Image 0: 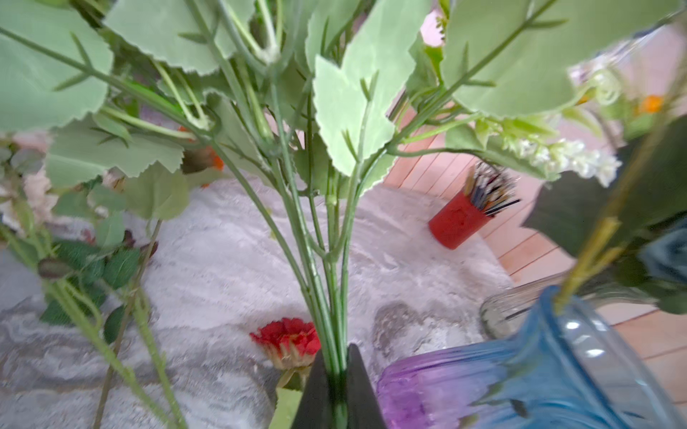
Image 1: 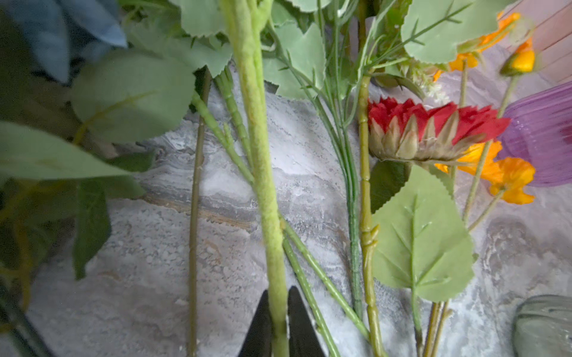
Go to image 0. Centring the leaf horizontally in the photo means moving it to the left.
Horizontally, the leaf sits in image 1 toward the right.
